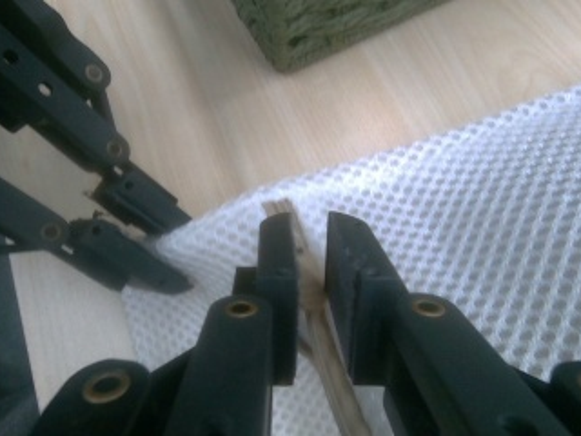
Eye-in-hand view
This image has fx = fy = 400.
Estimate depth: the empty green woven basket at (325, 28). It's 17.8 cm away.
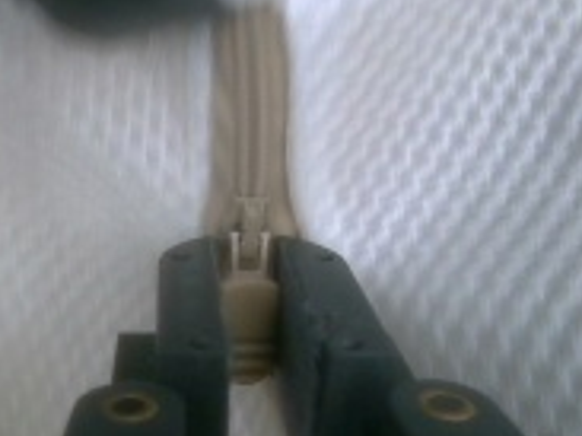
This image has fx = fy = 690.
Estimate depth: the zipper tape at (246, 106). It's 12.7 cm away.
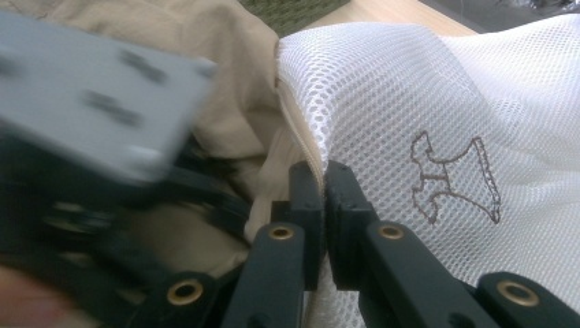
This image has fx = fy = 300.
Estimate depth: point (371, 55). It's 17.8 cm away.
